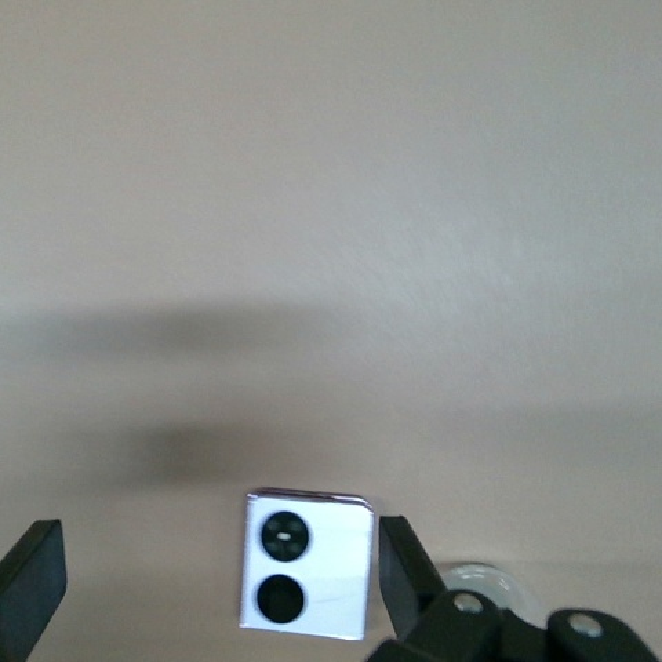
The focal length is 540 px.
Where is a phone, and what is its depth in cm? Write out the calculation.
Pixel: (306, 581)
Edge pixels: (300, 633), (312, 493)
Span in pixels = √((312 − 300)² + (633 − 493)²) = 141 px
Real span ≈ 8.5 cm
Distance = focal length × real span ÷ span in pixels = 540 × 8.5 ÷ 141 = 32.6 cm
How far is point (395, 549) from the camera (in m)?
0.130
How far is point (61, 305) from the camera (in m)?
0.331
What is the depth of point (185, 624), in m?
0.338
